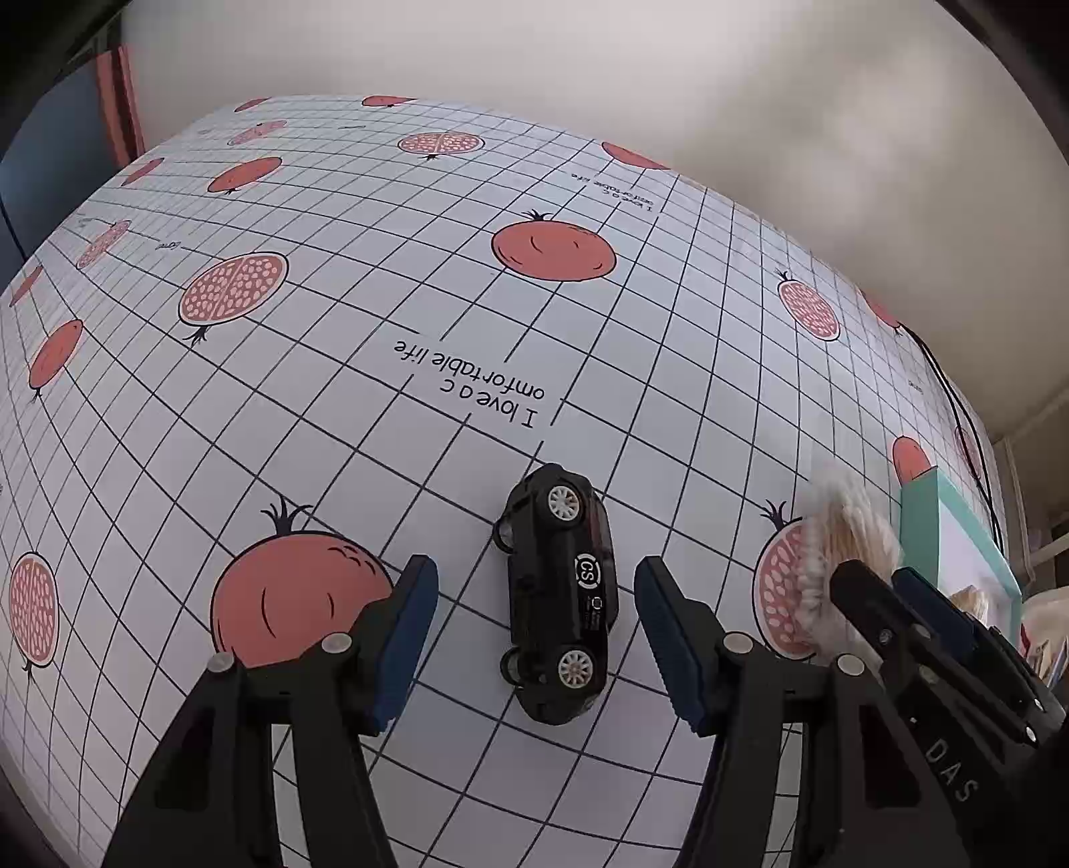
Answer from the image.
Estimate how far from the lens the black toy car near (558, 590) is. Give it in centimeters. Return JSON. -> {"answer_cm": 10.2}
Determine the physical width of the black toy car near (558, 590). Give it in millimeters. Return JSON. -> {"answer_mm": 30}
